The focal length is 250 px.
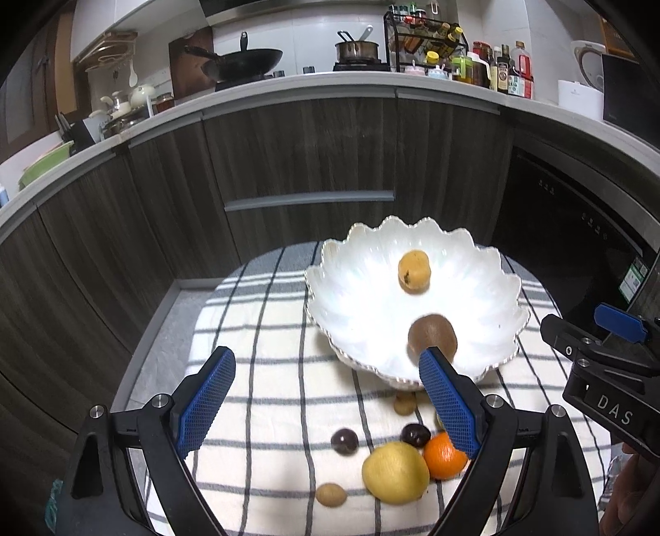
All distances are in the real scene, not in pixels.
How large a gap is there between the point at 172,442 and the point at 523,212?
35.05 inches

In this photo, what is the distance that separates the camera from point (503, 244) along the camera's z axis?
0.740m

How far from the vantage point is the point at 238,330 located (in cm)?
33.4

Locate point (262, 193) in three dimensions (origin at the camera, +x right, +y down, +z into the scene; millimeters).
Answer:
(-217, -287, 793)

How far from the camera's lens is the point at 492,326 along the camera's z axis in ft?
0.909

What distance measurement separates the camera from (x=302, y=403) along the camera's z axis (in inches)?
9.94

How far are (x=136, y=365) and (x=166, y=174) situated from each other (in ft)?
2.429

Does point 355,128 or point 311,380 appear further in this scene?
point 355,128

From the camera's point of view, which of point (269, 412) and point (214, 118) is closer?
point (269, 412)

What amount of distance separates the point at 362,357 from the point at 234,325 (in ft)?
0.608

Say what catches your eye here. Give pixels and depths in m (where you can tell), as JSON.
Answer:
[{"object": "wok", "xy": [243, 62]}, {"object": "yellow-orange loquat", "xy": [413, 272], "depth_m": 0.339}, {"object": "cloth", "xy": [268, 342], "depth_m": 0.316}, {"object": "white scalloped bowl", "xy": [363, 297], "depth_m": 0.358}, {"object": "yellow lemon", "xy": [395, 472], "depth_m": 0.150}, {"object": "brown kiwi", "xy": [432, 335], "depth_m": 0.247}]

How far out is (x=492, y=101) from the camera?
501 mm

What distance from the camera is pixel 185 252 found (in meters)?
0.958

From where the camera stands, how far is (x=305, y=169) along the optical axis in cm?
73.5

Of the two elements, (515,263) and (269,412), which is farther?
(515,263)

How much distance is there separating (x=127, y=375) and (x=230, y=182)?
2.678 feet

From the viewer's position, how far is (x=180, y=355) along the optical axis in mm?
855

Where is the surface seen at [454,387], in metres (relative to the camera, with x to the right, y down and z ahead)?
(0.046, 0.039, 0.077)
